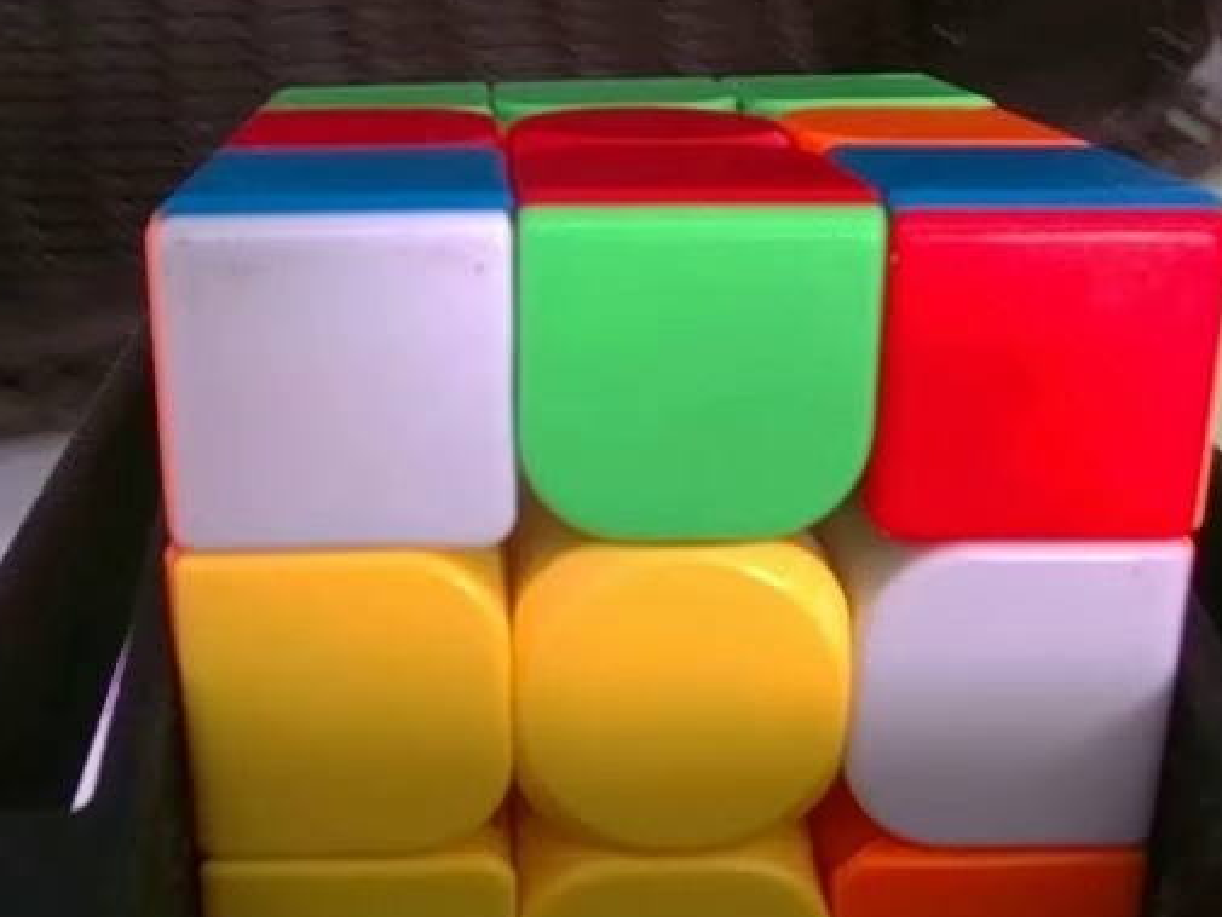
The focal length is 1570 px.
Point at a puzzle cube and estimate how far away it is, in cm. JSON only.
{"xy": [686, 591], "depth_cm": 9.2}
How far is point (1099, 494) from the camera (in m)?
0.091
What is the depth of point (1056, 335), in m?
0.087
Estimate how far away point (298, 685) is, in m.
0.093
